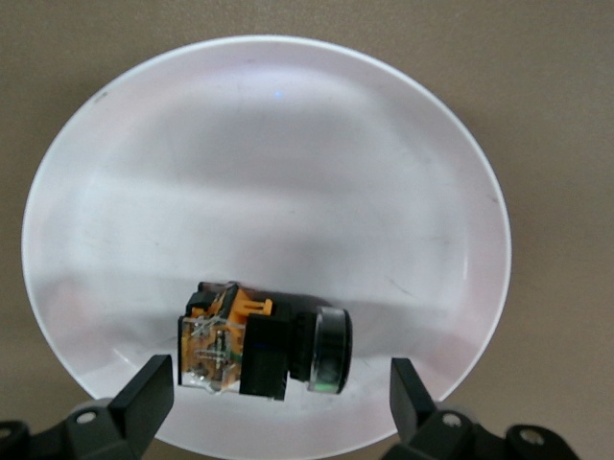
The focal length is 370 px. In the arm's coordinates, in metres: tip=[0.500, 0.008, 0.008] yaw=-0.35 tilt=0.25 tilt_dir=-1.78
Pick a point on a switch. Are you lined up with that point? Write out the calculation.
Switch: at (259, 345)
Spot straight below the gripper: (284, 366)
Offset right in the picture ≈ -0.009 m
Offset up in the picture ≈ 0.023 m
Picture right, in the arm's axes = (cos(yaw), sin(yaw)) = (cos(-0.35), sin(-0.35)) = (0.939, -0.343)
Picture up, in the arm's axes = (-sin(yaw), cos(yaw)) = (0.343, 0.939)
Move = offset right × picture right + offset up × picture up = -0.009 × (0.939, -0.343) + 0.023 × (0.343, 0.939) = (-0.001, 0.025) m
Goal = tip + move = (0.500, 0.008) + (-0.001, 0.025) = (0.499, 0.033) m
Distance to move = √((-0.001)² + 0.025²) = 0.025 m
Lined up (within 0.02 m)? 0.025 ≥ 0.02, so no
